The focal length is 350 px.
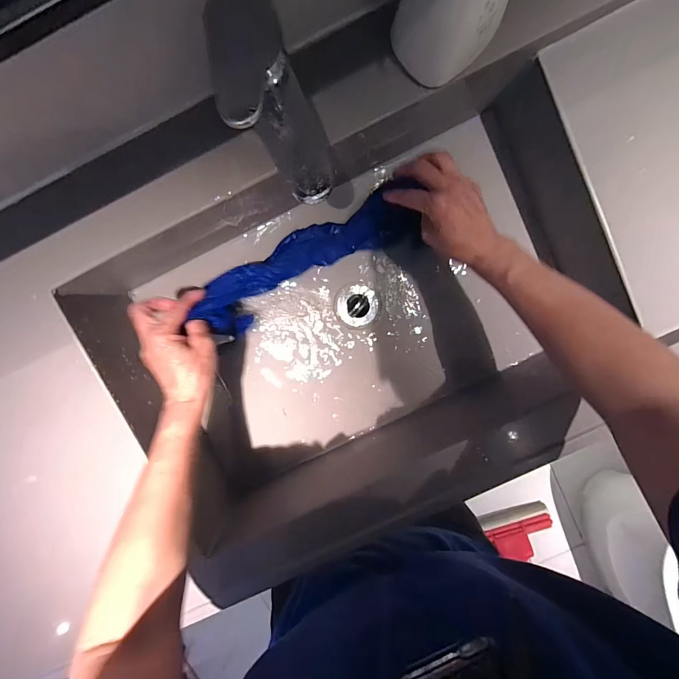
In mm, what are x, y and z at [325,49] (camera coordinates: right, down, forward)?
(-15, -309, 373)

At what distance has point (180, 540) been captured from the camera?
12.96 inches

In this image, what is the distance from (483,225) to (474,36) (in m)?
0.165

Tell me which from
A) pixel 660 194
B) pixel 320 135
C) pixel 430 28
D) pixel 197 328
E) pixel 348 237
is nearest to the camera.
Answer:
pixel 430 28

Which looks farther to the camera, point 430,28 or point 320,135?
point 320,135

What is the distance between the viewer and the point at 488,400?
557 mm

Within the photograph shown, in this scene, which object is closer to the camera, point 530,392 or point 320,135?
point 320,135

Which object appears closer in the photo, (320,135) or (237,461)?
(320,135)

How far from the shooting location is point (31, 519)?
878 mm

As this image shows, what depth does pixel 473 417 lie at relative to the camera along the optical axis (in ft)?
1.862

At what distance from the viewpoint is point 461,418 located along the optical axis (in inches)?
22.72

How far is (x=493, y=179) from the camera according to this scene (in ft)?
1.736

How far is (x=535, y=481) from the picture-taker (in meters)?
1.324

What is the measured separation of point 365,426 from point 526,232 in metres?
0.387

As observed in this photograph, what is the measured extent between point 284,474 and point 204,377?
0.248 m

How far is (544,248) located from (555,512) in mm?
1200

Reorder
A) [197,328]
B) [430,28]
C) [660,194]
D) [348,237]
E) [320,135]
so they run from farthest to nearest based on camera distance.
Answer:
[660,194]
[348,237]
[197,328]
[320,135]
[430,28]

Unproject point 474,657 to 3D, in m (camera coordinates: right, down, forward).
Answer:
(0.071, 0.167, 0.184)

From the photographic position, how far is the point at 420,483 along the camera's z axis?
0.425 meters

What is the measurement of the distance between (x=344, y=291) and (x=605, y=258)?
0.336 metres

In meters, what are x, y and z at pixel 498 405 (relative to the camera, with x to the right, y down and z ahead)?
(0.248, 0.103, 0.547)

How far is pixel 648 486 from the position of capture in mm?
264

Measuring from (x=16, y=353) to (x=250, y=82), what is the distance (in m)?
0.864
